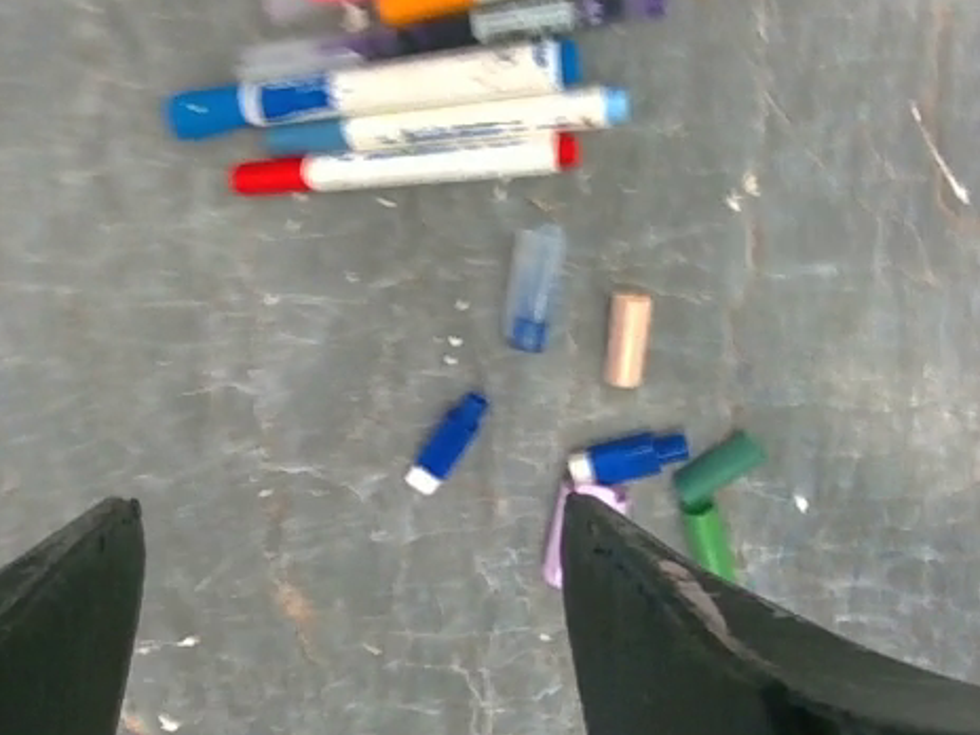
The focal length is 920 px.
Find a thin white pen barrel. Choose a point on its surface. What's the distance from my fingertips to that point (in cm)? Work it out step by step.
Where the fingertips would meet: pixel (348, 512), depth ≈ 14.9 cm
Thin white pen barrel: pixel (522, 157), depth ≈ 29.7 cm
Forward = object depth - fingertip depth = 29.7 - 14.9 = 14.8 cm
Right of the fingertips ≈ 5.5 cm
Down from the fingertips ≈ -9.7 cm
Straight-line distance = √(forward² + right² + down²) = √(14.8² + 5.5² + (-9.7)²) = 18.5 cm
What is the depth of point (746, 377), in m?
0.307
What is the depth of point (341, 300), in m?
0.341
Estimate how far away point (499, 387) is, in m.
0.332
